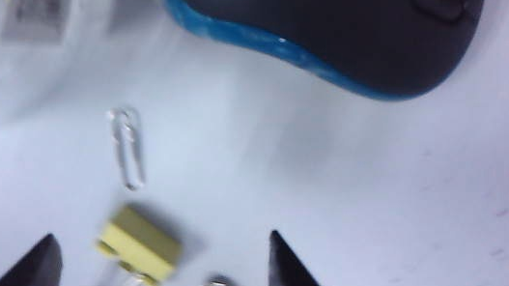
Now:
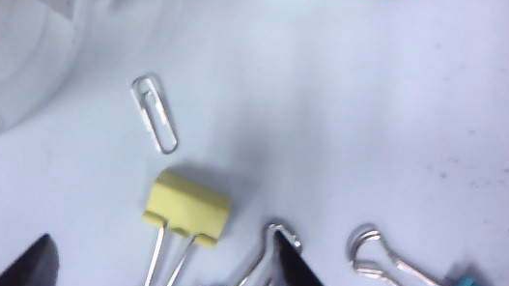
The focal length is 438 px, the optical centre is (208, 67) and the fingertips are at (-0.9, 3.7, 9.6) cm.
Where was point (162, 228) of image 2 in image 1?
[110, 259]
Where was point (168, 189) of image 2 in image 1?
[124, 225]
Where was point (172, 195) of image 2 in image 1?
[126, 231]
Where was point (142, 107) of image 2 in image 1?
[116, 139]
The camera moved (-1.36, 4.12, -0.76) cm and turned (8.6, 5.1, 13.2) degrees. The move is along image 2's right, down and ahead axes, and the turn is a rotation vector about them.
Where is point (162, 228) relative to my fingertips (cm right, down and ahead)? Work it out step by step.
Same point in image 1: (110, 259)
Lens distortion: small
Without the rotation = (110, 259) rotated by (-8.6, -5.1, -13.2) degrees = (118, 373)
Parallax in y = 373 - 228 = 145 px
Pixels from centre = 373 - 67 = 306 px
Depth = (focal length * move down - pixels from centre * move ahead) / parallax = (438 * 4.12 - 306 * (-0.76)) / 145 = (1804.56 - (-232.56)) / 145 = 2037.12 / 145 = 14.0 cm
Right of the camera = (x - centre x) * depth / focal length = (162 - 208) * 14.0 / 438 = -1.5 cm
Down from the camera = (y - centre y) * depth / focal length = (228 - 67) * 14.0 / 438 = 5.1 cm
From the fingertips = (right, down, depth) - fingertips = (-1.5, 5.1, 14.0) - (-0.9, 3.7, 9.6) = (-0.6, 1.4, 4.4) cm
Between the fingers? no
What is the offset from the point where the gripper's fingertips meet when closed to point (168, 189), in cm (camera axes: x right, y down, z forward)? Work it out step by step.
Same point in image 1: (124, 225)
Lens distortion: small
Without the rotation = (124, 225) rotated by (-8.6, -5.1, -13.2) degrees = (126, 329)
Parallax in y = 329 - 189 = 140 px
Pixels from centre = 329 - 67 = 262 px
Depth = (focal length * move down - pixels from centre * move ahead) / parallax = (438 * 4.12 - 262 * (-0.76)) / 140 = (1804.56 - (-199.12)) / 140 = 2003.68 / 140 = 14.3 cm
Right of the camera = (x - centre x) * depth / focal length = (168 - 208) * 14.3 / 438 = -1.3 cm
Down from the camera = (y - centre y) * depth / focal length = (189 - 67) * 14.3 / 438 = 4.0 cm
From the fingertips = (right, down, depth) - fingertips = (-1.3, 4.0, 14.3) - (-0.9, 3.7, 9.6) = (-0.4, 0.3, 4.7) cm
Between the fingers? no
